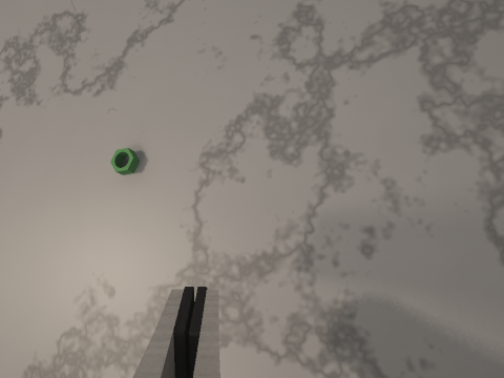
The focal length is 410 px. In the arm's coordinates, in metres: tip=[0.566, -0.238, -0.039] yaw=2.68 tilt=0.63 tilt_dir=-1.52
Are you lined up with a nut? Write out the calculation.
Nut: pixel (119, 161)
Going straight down, the gripper lands at: (247, 310)
Error right in the picture ≈ -0.057 m
Error up in the picture ≈ 0.058 m
Picture right, in the arm's axes = (cos(yaw), sin(yaw)) = (cos(2.68), sin(2.68)) = (-0.895, 0.445)
Picture up, in the arm's axes = (-sin(yaw), cos(yaw)) = (-0.445, -0.895)
Move = error right × picture right + error up × picture up = -0.057 × (-0.895, 0.445) + 0.058 × (-0.445, -0.895) = (0.025, -0.077) m
New position = tip + move = (0.566, -0.238) + (0.025, -0.077) = (0.591, -0.315) m
Distance to move = √(0.025² + (-0.077)²) = 0.081 m
Lined up (within 0.02 m)? 0.081 ≥ 0.02, so no
